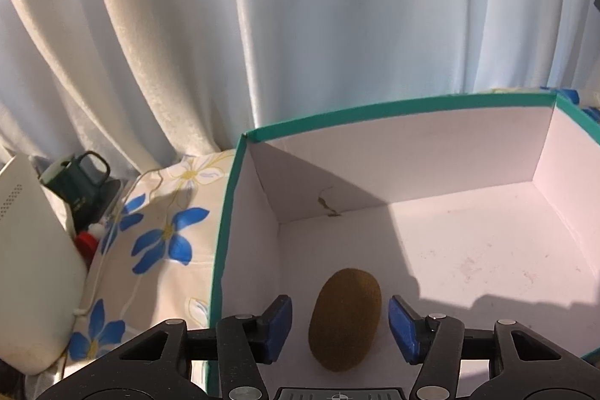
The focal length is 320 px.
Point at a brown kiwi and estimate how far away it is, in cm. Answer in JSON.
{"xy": [345, 315], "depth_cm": 19.8}
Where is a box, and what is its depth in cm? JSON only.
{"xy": [482, 208], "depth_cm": 28.7}
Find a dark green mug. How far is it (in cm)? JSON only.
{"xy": [81, 200], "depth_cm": 35.3}
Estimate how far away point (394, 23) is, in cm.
34.5
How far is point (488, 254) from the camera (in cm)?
25.3
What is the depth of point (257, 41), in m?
0.307
